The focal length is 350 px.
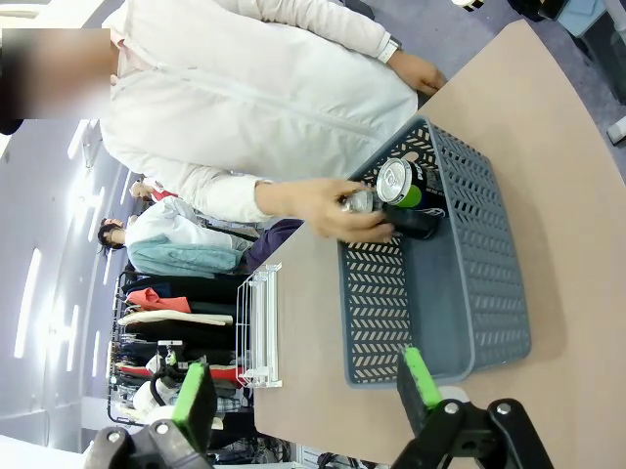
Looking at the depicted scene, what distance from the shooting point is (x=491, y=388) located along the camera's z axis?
1.231 feet

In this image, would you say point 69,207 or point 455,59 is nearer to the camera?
point 455,59

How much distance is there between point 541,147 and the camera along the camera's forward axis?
36.3 cm

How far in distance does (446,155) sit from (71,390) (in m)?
4.684

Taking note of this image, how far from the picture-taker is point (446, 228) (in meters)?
0.498

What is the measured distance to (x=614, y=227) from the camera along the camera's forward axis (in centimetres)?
26.8

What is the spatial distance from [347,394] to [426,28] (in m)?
2.027

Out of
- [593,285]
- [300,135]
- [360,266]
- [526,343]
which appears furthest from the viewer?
[300,135]

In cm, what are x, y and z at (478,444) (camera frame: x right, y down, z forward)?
(5.0, 6.1, 8.6)

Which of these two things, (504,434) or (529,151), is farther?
(529,151)

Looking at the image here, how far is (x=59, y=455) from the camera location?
138.7 cm

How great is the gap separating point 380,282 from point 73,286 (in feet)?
14.145

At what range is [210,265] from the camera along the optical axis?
2.366 m

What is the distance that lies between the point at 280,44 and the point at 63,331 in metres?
4.187

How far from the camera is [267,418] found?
101.4cm

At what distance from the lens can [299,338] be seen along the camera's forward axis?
89.3 cm

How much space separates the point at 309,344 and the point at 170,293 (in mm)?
1608

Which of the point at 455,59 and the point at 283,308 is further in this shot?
the point at 455,59

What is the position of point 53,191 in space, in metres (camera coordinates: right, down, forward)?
(-2.869, -0.557, 3.137)

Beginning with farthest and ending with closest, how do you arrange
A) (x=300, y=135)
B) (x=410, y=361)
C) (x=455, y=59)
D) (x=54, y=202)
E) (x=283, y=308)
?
(x=54, y=202), (x=455, y=59), (x=283, y=308), (x=300, y=135), (x=410, y=361)

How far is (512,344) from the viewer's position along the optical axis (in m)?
0.322

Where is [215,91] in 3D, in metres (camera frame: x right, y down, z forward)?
(-0.167, -0.257, 0.553)

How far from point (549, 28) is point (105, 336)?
17.085 ft
